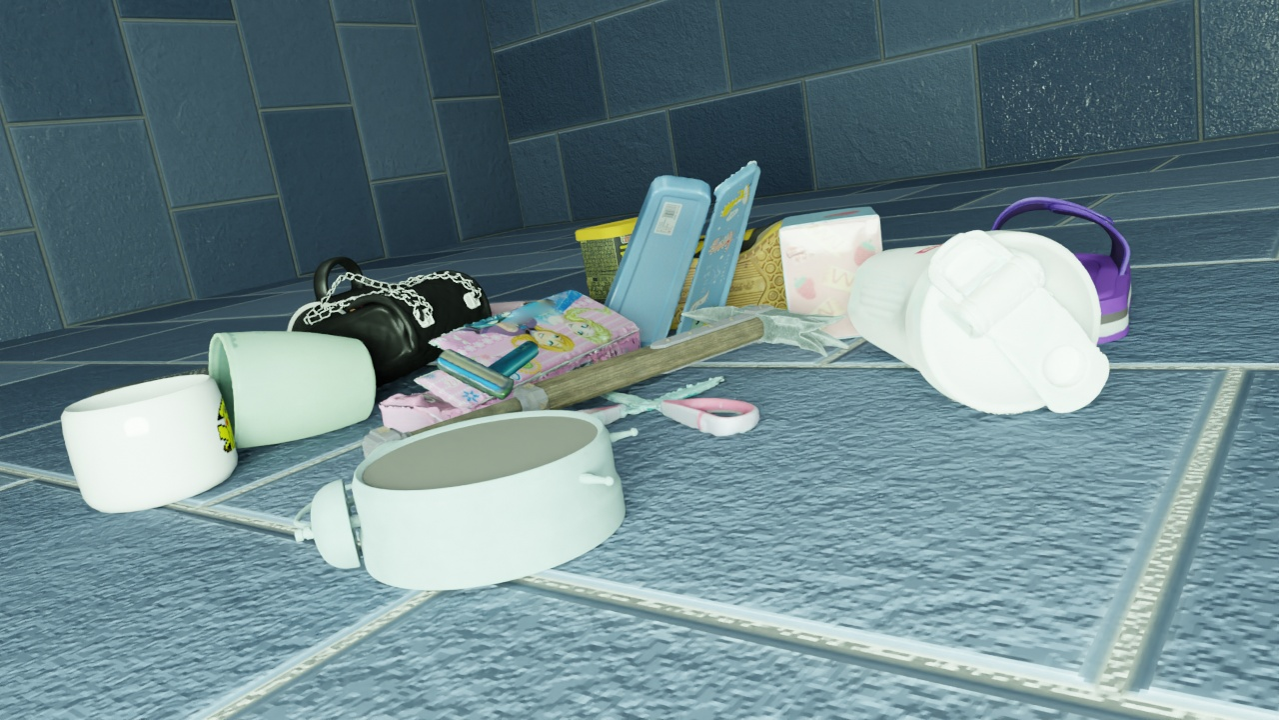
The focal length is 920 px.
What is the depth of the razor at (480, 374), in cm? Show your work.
Edge pixels: (435, 363), (538, 352)
Physical size across the line of sight ≈ 6.2 cm
Size in pixels = √((538 - 435)² + (363 - 352)²) = 104 px
Depth = focal length · physical size / size in pixels = 920 · 6.2 / 104 = 54.8 cm
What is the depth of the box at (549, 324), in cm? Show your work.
Edge pixels: (380, 412), (628, 319)
Physical size across the line of sight ≈ 19.6 cm
Size in pixels = √((628 - 380)² + (412 - 319)²) = 265 px
Depth = focal length · physical size / size in pixels = 920 · 19.6 / 265 = 68.0 cm
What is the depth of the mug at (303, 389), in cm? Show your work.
Edge pixels: (208, 375), (375, 375)
Physical size across the line of sight ≈ 12.6 cm
Size in pixels = 375 - 208 = 167 px
Depth = focal length · physical size / size in pixels = 920 · 12.6 / 167 = 69.4 cm
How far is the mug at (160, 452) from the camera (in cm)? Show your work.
Edge pixels: (71, 468), (231, 422)
Physical size across the line of sight ≈ 11.0 cm
Size in pixels = √((231 - 71)² + (468 - 422)²) = 166 px
Depth = focal length · physical size / size in pixels = 920 · 11.0 / 166 = 61.0 cm
